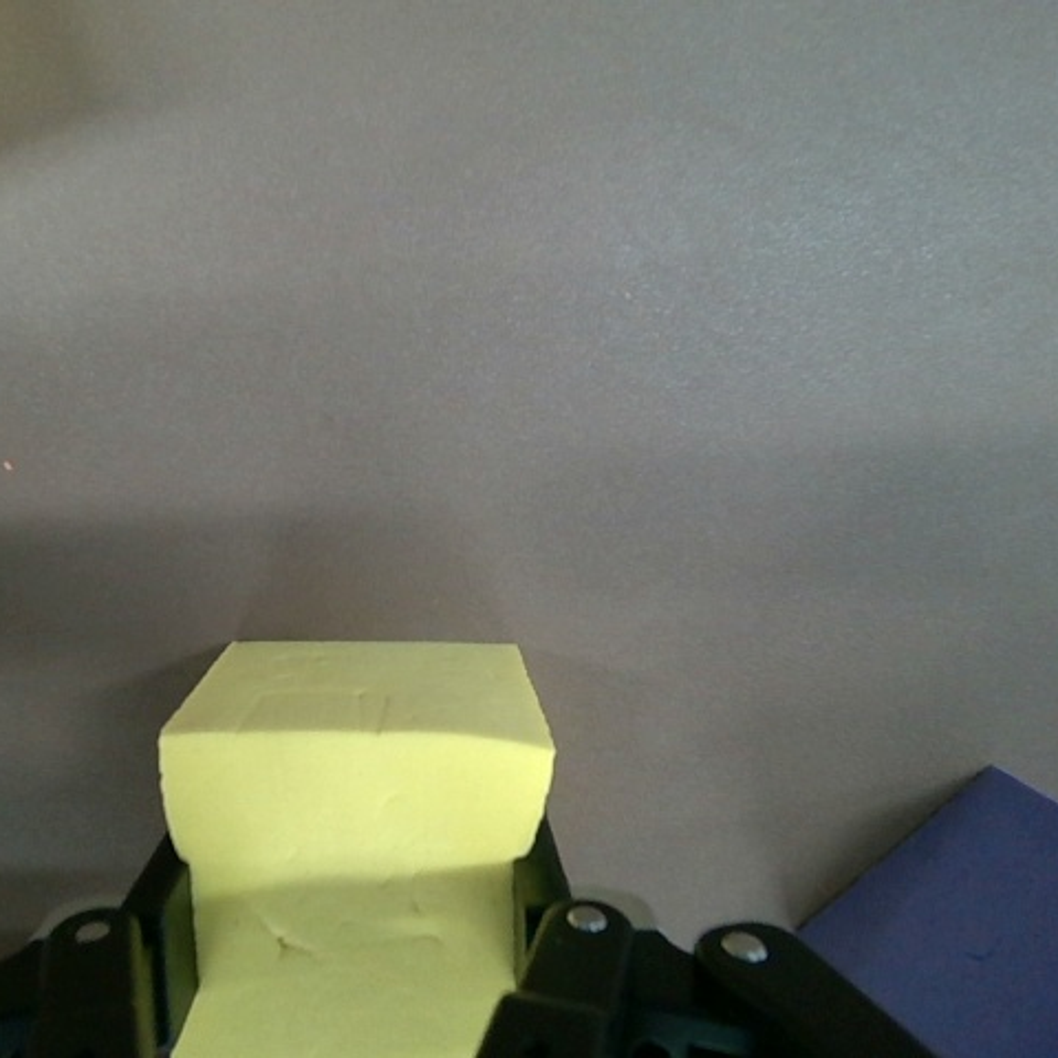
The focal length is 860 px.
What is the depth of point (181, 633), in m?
0.188
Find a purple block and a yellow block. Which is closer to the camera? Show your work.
Purple block: at (977, 935), depth ≈ 16.2 cm
Yellow block: at (355, 787), depth ≈ 12.6 cm
Compare the depths: 12.6 < 16.2
Closer: yellow block
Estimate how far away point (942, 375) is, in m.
0.180
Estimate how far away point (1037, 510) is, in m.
0.183
